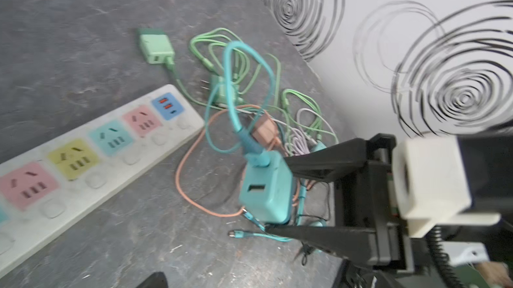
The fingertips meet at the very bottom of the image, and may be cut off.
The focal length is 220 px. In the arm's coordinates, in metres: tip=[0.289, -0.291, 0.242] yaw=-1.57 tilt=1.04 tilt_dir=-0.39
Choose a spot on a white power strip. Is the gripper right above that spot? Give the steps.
White power strip: pixel (22, 202)
Going straight down, the gripper lands at: (168, 275)
Offset right in the picture ≈ -0.146 m
Offset up in the picture ≈ 0.059 m
Picture right, in the arm's axes = (cos(yaw), sin(yaw)) = (cos(-1.57), sin(-1.57)) = (0.001, -1.000)
Picture up, in the arm's axes = (-sin(yaw), cos(yaw)) = (1.000, 0.001)
Move = offset right × picture right + offset up × picture up = -0.146 × (0.001, -1.000) + 0.059 × (1.000, 0.001) = (0.059, 0.146) m
Goal = tip + move = (0.289, -0.291) + (0.059, 0.146) = (0.348, -0.145) m
Length of the move = √(0.059² + 0.146²) = 0.157 m
Lined up (within 0.02 m)? 0.157 ≥ 0.02, so no
